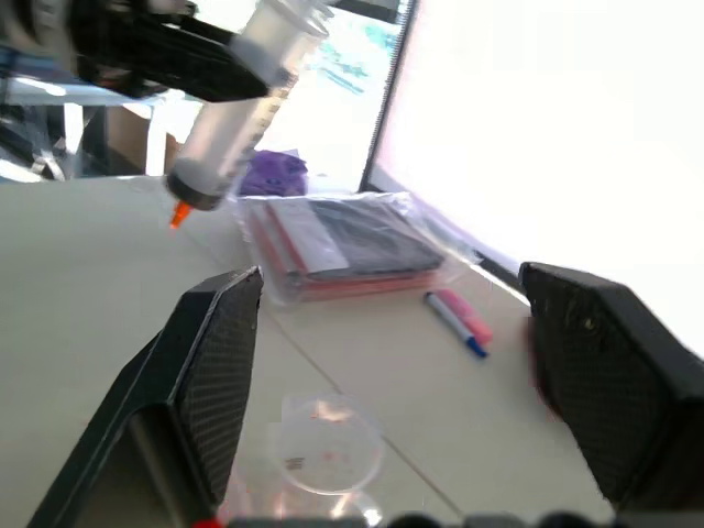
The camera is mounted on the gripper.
- depth of the spot at pixel (553, 158): 80 cm.
- the spot at pixel (370, 157) or the spot at pixel (25, 42) in front: The spot at pixel (25, 42).
- the spot at pixel (25, 42) to the spot at pixel (435, 68) straight line: 85 cm.
- the spot at pixel (89, 42) camera depth: 22 cm.
- estimated 3D distance, the spot at pixel (370, 157) to the spot at pixel (553, 158): 49 cm.
- distance from camera to the spot at pixel (427, 497): 37 cm.
- far object the spot at pixel (435, 68) vs the spot at pixel (689, 204): The spot at pixel (435, 68).
